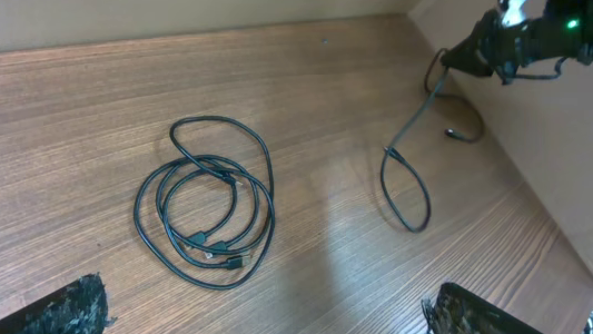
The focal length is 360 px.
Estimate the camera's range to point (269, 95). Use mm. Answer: 595
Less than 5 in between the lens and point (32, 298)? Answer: No
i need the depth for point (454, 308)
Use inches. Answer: 3.5
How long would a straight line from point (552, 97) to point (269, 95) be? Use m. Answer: 0.620
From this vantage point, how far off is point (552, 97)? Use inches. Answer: 31.2
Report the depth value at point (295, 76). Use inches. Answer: 25.4
